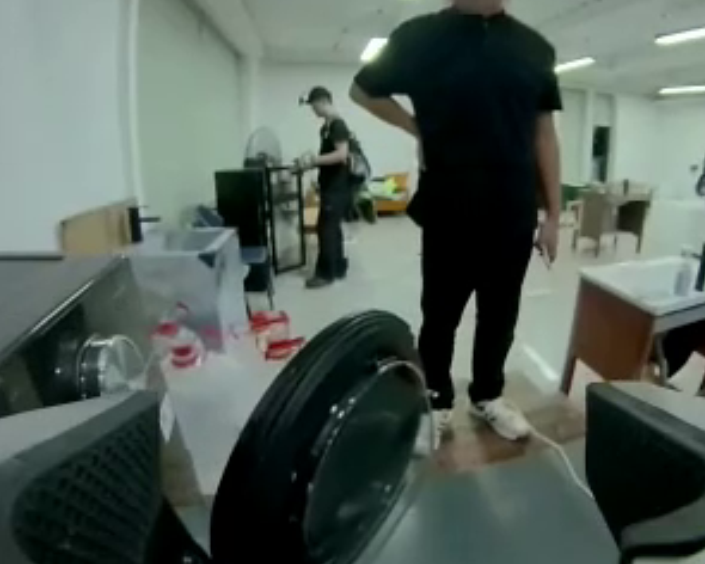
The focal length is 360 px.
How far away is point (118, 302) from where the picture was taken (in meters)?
0.25

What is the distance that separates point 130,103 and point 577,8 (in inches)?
168.64

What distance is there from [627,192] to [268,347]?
443.6 centimetres

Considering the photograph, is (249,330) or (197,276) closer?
(249,330)

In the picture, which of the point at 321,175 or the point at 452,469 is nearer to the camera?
the point at 452,469

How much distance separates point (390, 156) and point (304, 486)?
16.526ft

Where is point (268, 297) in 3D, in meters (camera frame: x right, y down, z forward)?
(-0.640, 0.126, 2.783)

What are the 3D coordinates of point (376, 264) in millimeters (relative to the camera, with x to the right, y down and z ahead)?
(238, -175, 3609)

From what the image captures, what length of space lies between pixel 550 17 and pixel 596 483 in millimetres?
4876

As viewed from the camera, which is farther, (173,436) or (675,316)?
(675,316)

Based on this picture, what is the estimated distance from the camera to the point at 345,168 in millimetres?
2829

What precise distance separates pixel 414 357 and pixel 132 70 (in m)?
1.93

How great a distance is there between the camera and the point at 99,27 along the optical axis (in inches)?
47.05

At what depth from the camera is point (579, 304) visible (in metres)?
1.29

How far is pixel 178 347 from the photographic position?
97.7 centimetres

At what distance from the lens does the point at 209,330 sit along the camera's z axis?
148.2cm

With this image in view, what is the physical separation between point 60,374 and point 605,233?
467.6 centimetres

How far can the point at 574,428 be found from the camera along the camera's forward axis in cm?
122.2

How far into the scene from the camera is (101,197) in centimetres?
143.1

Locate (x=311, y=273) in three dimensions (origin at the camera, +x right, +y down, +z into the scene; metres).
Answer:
(-0.384, -0.075, 3.441)

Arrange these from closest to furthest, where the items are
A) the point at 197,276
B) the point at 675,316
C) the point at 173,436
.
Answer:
1. the point at 173,436
2. the point at 675,316
3. the point at 197,276

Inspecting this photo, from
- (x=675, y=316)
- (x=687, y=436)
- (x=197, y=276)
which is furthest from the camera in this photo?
(x=197, y=276)

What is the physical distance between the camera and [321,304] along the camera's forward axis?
9.112 ft
